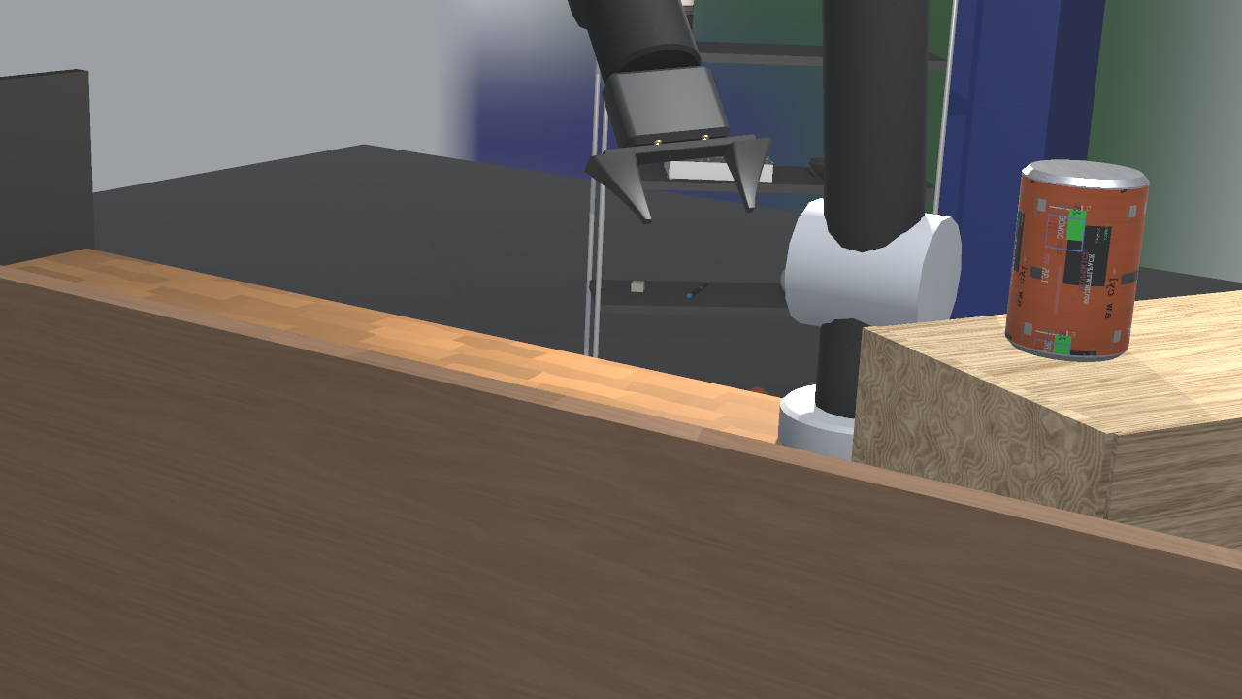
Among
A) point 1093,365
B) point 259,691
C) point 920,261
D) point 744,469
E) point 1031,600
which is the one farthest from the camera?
point 920,261

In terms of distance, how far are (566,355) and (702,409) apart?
0.200 m

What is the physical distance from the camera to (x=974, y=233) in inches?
147.59

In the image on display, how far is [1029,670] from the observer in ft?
2.440

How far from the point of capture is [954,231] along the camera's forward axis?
148.2 centimetres

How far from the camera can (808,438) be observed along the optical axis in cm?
148.5

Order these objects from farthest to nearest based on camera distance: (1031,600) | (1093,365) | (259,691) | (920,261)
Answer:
(920,261) → (1093,365) → (259,691) → (1031,600)

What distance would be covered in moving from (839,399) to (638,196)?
39.2cm

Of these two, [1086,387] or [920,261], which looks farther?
[920,261]

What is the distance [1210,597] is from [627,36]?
0.631 meters

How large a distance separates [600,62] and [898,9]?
26.9 cm

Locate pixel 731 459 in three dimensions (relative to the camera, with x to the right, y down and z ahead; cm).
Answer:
(4.9, 4.9, 79.9)

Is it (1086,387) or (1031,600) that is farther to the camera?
(1086,387)

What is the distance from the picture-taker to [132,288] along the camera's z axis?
1.936 m

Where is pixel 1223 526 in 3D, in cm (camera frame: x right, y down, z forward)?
(33.3, 9.8, 99.1)

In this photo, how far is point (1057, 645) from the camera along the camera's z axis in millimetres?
735

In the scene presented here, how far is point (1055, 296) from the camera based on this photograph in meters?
1.058

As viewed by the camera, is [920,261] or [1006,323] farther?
[920,261]

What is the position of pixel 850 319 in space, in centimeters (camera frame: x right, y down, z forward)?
(18.8, -2.4, 147.3)

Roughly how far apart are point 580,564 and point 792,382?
3.515 meters

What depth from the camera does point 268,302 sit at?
190.7 cm

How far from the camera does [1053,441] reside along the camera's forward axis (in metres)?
0.972

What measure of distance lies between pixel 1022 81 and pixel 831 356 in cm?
229.4
